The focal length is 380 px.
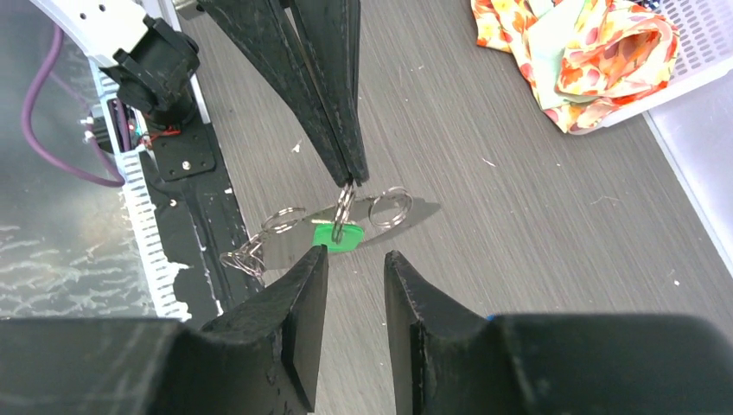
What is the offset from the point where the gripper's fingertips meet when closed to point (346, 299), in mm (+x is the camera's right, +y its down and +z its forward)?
(-18, 97, 342)

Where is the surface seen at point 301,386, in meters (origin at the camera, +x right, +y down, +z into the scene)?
(-0.014, 0.041, 0.088)

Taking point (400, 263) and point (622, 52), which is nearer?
point (400, 263)

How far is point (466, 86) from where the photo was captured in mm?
609

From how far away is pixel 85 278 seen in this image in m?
0.44

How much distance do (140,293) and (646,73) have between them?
2.465 ft

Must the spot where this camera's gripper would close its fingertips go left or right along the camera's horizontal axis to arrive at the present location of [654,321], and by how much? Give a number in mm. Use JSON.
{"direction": "right", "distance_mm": 30}

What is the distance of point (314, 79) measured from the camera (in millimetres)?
119

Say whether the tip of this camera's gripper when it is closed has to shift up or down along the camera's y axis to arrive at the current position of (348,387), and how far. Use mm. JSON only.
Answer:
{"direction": "down", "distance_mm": 202}

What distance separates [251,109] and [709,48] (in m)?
0.65

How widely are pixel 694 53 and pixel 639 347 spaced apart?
2.378ft

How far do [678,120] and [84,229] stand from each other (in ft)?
3.04

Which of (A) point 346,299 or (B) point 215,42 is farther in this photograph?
(B) point 215,42

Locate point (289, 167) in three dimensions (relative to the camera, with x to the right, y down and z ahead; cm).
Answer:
(-10.1, -6.2, 52.1)

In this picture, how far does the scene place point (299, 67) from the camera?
0.11m

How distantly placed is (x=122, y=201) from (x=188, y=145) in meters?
0.11

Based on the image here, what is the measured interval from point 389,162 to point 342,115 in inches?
16.91

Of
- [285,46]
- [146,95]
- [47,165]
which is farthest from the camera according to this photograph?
[47,165]

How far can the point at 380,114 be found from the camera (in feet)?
1.86

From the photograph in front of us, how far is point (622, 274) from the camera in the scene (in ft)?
1.89

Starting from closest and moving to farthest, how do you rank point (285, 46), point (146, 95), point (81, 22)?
point (285, 46) < point (81, 22) < point (146, 95)

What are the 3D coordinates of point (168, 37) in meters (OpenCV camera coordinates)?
(-0.200, -0.181, 0.384)

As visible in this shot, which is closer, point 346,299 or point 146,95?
point 146,95

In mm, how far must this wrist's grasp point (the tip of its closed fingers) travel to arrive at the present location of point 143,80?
347

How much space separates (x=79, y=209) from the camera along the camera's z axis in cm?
45.7

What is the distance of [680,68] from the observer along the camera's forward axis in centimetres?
55.4

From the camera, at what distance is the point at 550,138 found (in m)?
0.61
